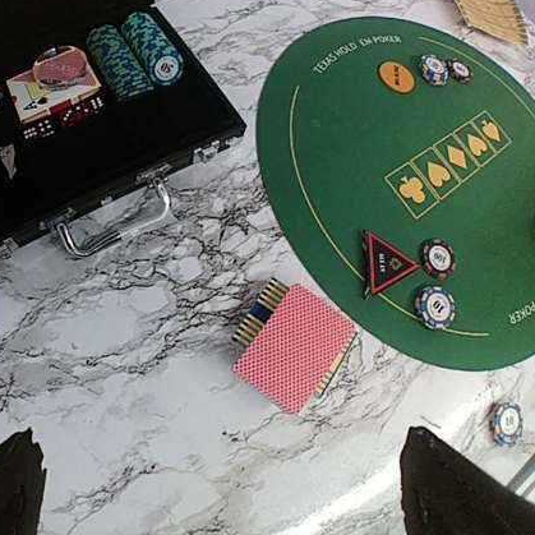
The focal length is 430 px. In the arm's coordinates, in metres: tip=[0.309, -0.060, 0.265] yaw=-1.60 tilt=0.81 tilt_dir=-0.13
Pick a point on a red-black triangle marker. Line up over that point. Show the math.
Red-black triangle marker: pixel (388, 266)
Where the gripper would land: (190, 417)
Gap right in the image: about 0.185 m
Gap up in the image: about 0.129 m
Image right, in the arm's axes = (cos(yaw), sin(yaw)) = (cos(-1.60), sin(-1.60)) = (-0.029, -1.000)
Image up, in the arm's axes = (-sin(yaw), cos(yaw)) = (1.000, -0.029)
Move = gap right * image right + gap up * image up = 0.185 * (-0.029, -1.000) + 0.129 * (1.000, -0.029) = (0.124, -0.189) m
Goal = tip + move = (0.309, -0.060) + (0.124, -0.189) = (0.433, -0.249) m
Distance to move = sqrt(0.124^2 + (-0.189)^2) = 0.226 m
Lined up already (within 0.02 m)? 0.226 >= 0.02, so no
